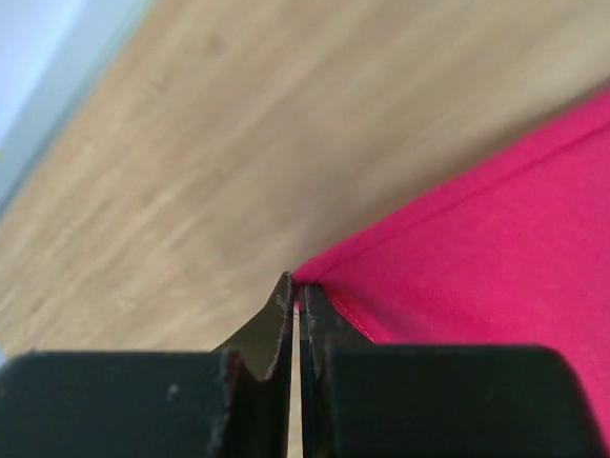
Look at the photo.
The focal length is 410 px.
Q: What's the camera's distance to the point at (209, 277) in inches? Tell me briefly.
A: Around 7 inches.
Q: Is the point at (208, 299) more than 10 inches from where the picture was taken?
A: No
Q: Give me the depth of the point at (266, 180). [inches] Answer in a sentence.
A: The camera is 6 inches from the point at (266, 180).
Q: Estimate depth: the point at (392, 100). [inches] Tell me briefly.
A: Roughly 5 inches.
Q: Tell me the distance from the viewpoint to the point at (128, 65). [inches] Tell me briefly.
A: Roughly 7 inches.
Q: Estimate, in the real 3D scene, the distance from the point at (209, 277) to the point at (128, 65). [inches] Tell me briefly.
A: Looks like 4 inches.
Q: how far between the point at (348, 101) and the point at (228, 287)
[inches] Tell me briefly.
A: About 4 inches.
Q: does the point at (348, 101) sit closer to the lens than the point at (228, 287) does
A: Yes
